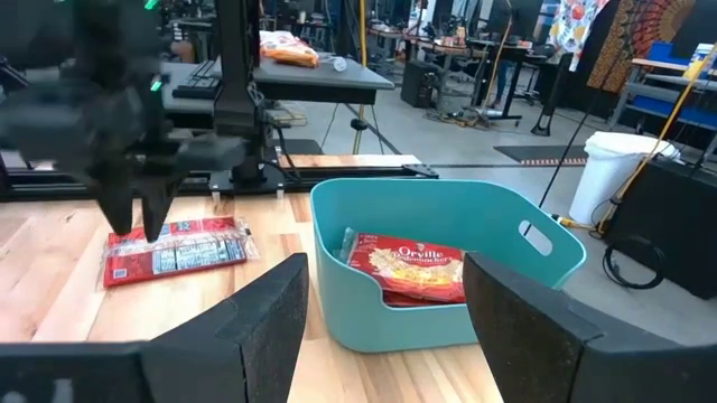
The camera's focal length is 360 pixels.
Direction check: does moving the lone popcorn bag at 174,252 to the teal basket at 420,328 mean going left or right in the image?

right

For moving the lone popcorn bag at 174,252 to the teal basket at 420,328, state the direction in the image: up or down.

down

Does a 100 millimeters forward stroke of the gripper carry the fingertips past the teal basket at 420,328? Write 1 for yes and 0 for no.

0

